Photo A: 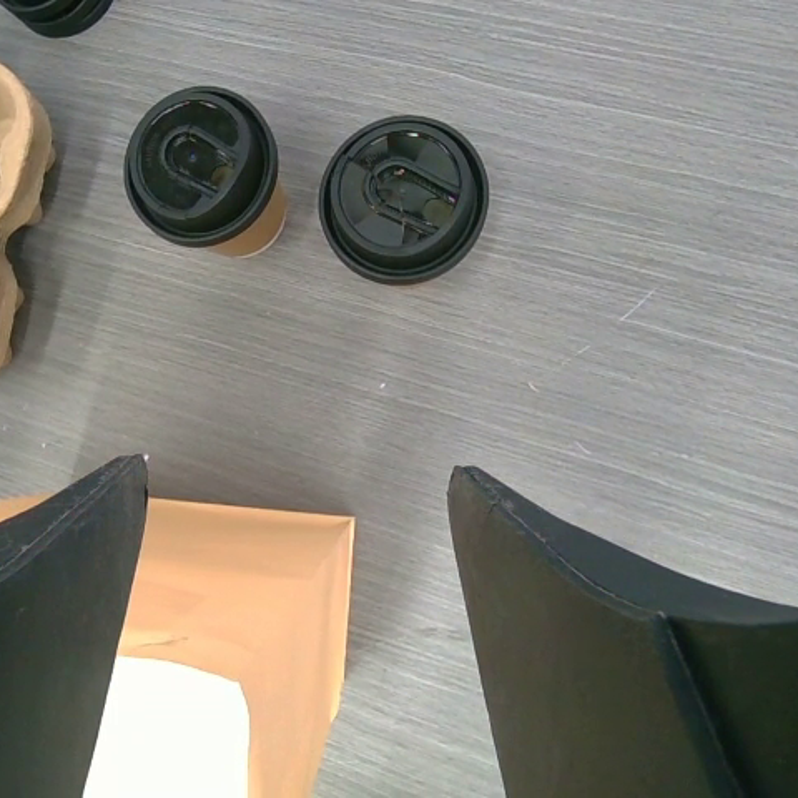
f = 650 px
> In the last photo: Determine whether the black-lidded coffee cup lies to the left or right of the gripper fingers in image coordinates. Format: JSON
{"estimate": "left"}
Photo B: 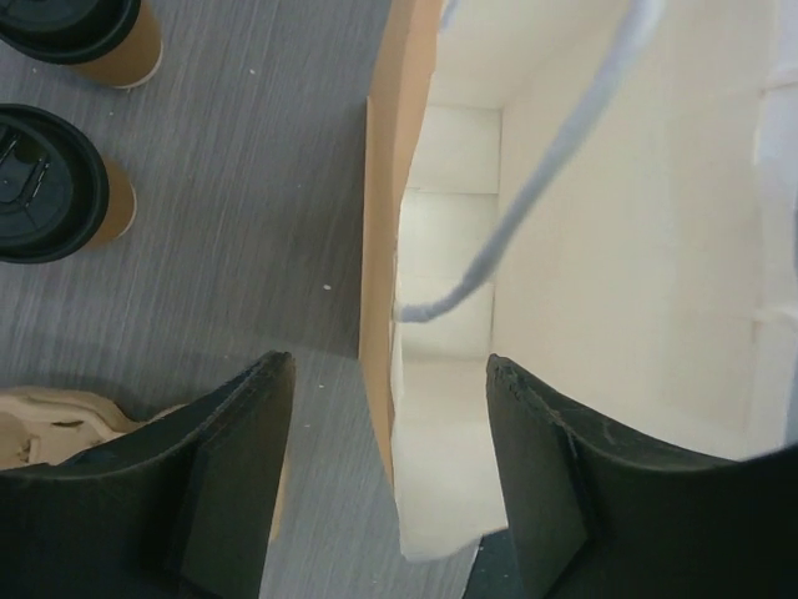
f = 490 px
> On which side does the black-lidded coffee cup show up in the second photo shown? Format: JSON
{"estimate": "left"}
